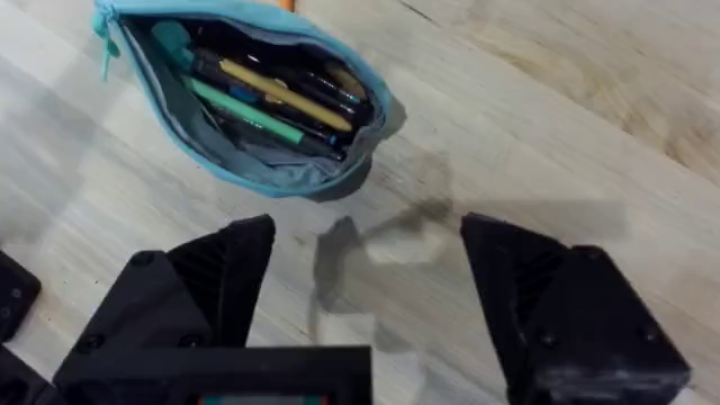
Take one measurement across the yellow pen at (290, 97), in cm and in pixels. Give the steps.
Actual size ≈ 11.3 cm
Endpoints: (224, 60), (348, 129)
Apparent size = sqrt((348 - 224)^2 + (129 - 60)^2) = 142 px
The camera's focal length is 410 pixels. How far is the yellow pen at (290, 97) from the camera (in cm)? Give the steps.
Depth = focal length * actual size / apparent size = 410 * 11.3 / 142 = 32.6 cm
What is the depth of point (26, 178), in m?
0.381
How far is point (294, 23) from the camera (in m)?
0.259
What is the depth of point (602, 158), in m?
0.314
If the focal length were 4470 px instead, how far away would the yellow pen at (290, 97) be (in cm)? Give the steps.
Depth = focal length * actual size / apparent size = 4470 * 11.3 / 142 = 355.7 cm
